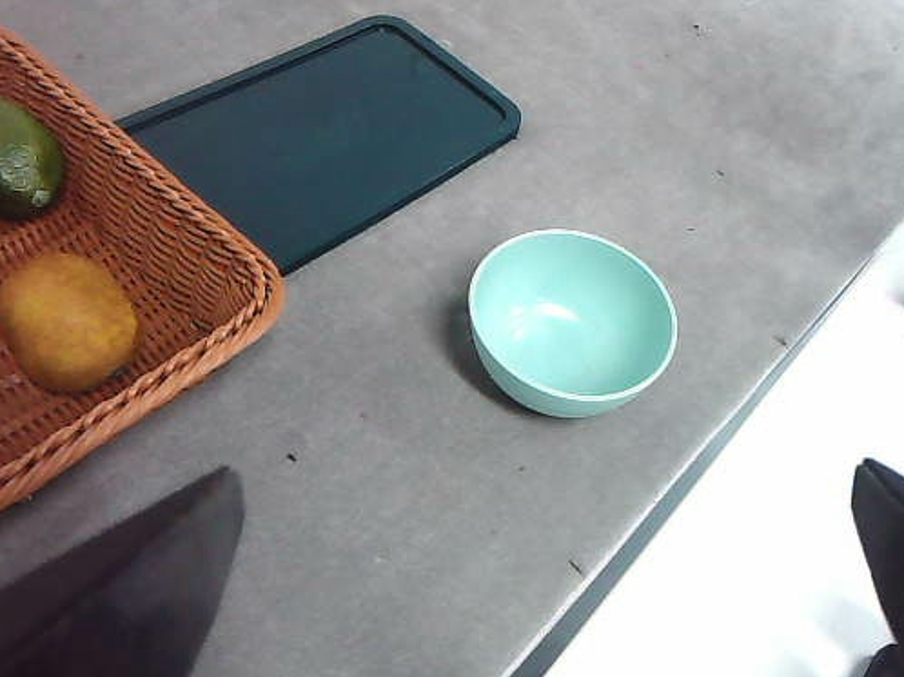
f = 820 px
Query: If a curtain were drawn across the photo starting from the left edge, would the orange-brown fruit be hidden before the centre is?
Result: yes
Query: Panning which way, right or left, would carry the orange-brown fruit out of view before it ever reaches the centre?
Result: right
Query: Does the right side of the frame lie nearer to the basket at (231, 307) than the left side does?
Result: no
